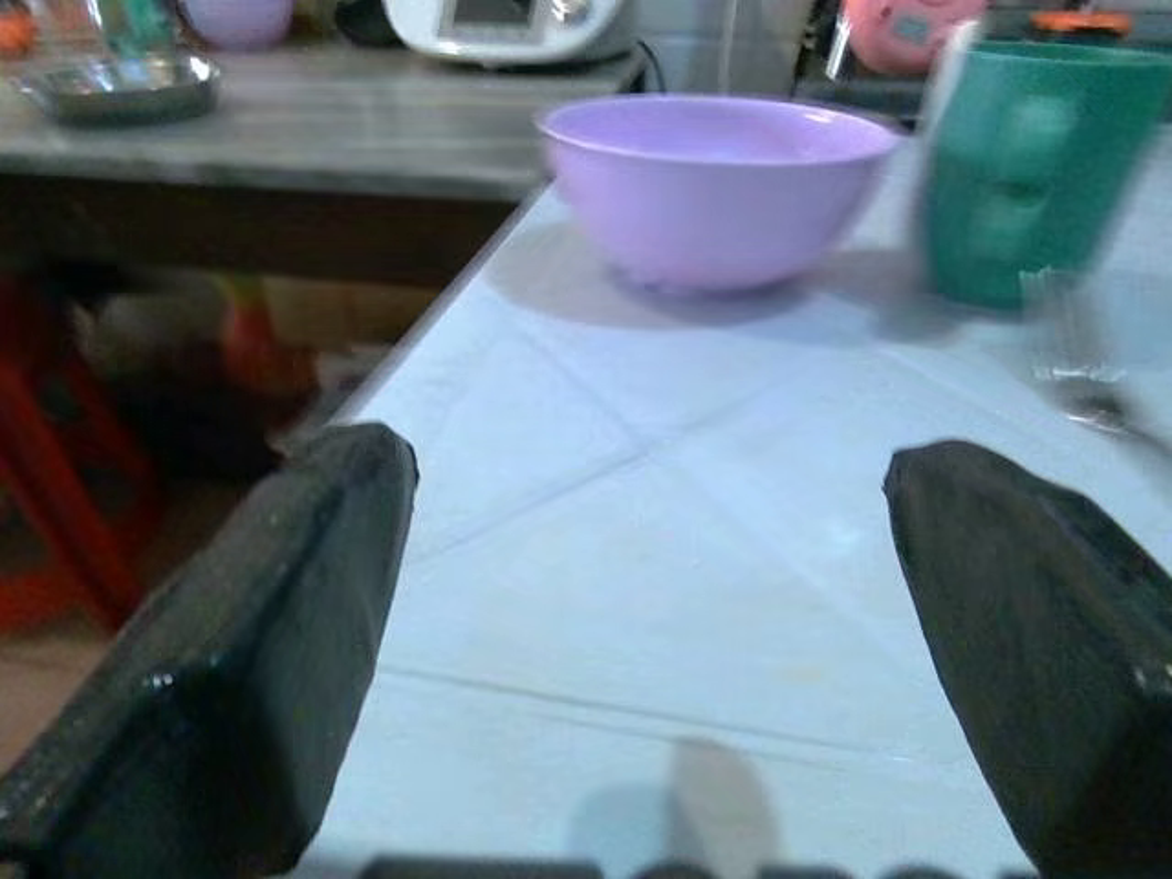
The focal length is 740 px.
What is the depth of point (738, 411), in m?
0.23
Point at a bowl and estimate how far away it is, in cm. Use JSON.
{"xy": [702, 193], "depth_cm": 24.7}
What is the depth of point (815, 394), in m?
0.24
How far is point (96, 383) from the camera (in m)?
1.01
